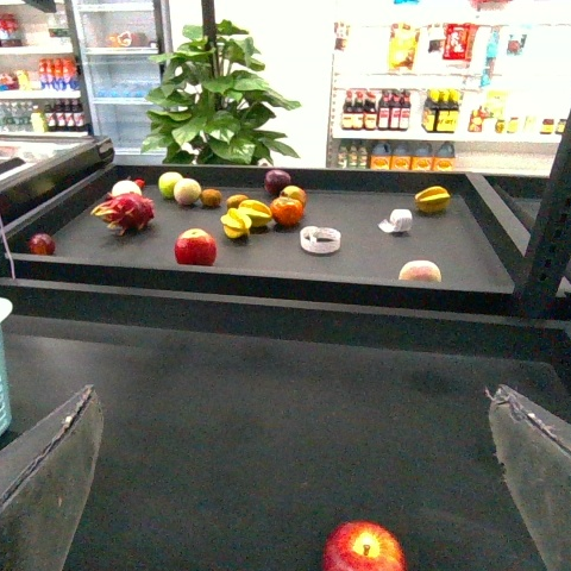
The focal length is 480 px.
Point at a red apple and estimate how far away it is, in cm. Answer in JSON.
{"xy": [364, 548], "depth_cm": 45.5}
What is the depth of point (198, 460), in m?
0.621
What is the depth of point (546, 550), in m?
0.083
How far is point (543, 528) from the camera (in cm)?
8.4
